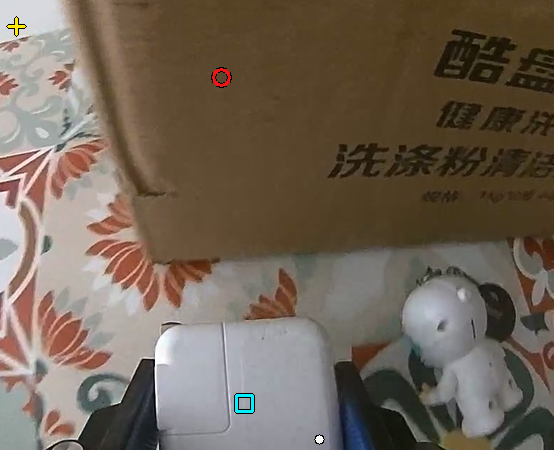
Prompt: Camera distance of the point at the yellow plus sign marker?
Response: about 22.0 cm

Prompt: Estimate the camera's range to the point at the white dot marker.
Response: about 9.0 cm

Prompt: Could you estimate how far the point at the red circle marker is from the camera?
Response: about 7.5 cm

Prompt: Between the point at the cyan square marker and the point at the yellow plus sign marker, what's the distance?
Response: about 26.3 cm

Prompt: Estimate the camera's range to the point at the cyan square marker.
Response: about 9.1 cm

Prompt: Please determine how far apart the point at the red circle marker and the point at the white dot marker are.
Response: about 7.9 cm

